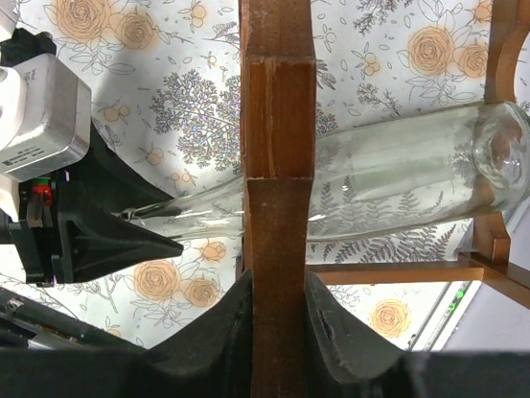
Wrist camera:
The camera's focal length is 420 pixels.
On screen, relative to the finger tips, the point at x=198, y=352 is lower.
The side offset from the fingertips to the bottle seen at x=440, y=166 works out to 4.8 in to the right.
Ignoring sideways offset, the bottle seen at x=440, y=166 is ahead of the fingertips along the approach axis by 6.2 in.
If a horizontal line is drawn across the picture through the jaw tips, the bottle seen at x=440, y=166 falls above it.
